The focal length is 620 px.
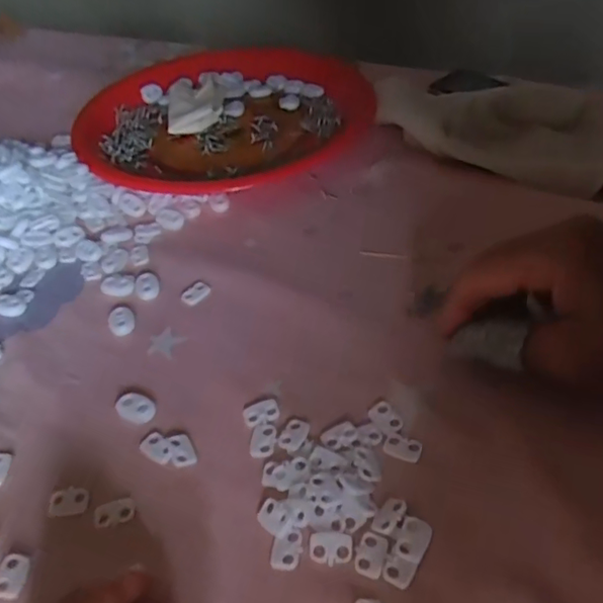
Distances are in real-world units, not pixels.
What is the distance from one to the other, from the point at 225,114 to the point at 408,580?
0.431 meters

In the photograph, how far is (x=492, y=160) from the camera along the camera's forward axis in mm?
443

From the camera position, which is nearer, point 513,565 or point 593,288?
point 513,565

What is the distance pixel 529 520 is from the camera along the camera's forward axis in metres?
0.271

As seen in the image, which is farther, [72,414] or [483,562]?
[72,414]

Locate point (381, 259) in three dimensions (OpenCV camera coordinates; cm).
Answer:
(5.3, -2.8, 41.0)

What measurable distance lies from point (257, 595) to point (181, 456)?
0.080m

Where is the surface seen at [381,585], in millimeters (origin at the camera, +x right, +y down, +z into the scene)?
(34, 118, 258)

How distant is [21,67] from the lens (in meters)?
0.674

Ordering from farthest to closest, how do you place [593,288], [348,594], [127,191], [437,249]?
[127,191] → [437,249] → [593,288] → [348,594]

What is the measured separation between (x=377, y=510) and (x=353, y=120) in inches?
14.25

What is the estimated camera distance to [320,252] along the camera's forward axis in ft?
1.372

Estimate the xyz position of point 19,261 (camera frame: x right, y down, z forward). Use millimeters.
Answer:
(-197, -28, 432)

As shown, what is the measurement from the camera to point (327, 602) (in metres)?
0.255

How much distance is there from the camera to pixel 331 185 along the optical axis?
476mm

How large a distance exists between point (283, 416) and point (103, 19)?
88.6 centimetres

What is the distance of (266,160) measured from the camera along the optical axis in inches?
19.91

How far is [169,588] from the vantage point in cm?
26.2

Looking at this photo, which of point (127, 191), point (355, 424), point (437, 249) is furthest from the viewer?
point (127, 191)

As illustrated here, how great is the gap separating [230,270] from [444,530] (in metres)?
0.218

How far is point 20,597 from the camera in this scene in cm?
26.4

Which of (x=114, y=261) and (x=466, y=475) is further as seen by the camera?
(x=114, y=261)

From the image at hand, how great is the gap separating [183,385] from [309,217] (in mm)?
165
